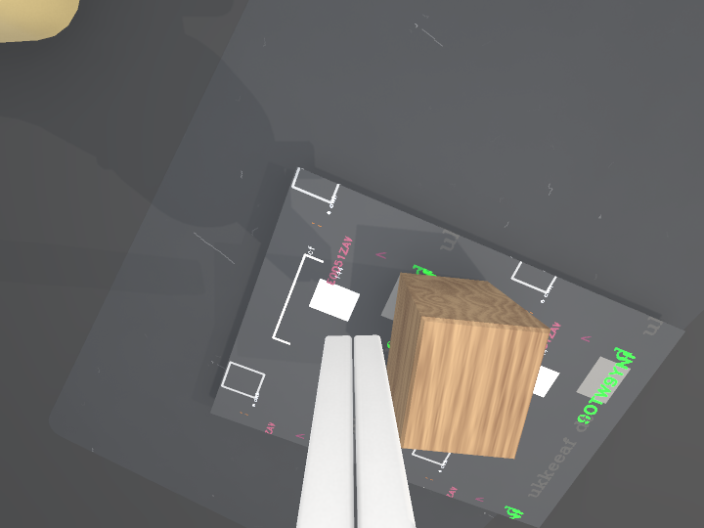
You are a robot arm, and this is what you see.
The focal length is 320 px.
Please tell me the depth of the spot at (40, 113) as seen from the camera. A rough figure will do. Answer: 17 centimeters
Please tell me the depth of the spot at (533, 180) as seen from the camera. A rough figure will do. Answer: 17 centimeters
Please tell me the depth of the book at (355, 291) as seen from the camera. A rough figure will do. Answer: 17 centimeters
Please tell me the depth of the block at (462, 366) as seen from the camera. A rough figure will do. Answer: 12 centimeters
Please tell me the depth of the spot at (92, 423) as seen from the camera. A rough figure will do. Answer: 21 centimeters
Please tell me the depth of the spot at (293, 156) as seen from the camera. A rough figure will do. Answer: 17 centimeters
